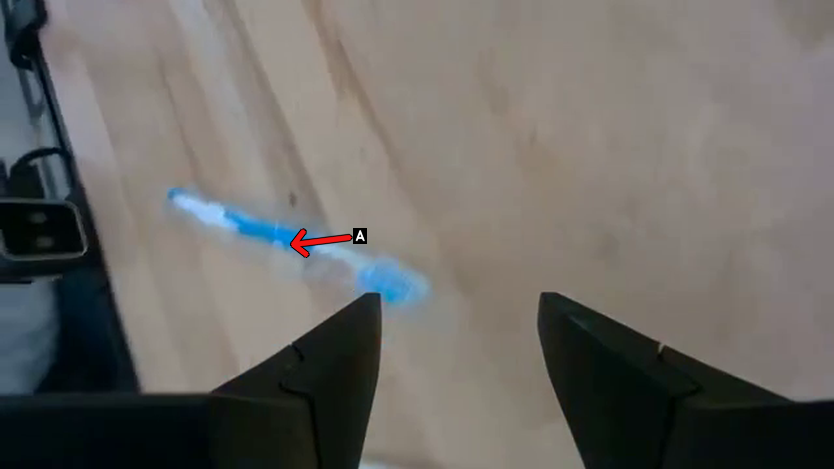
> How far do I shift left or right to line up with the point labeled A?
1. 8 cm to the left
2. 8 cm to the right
1
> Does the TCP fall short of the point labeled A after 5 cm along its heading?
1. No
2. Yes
2
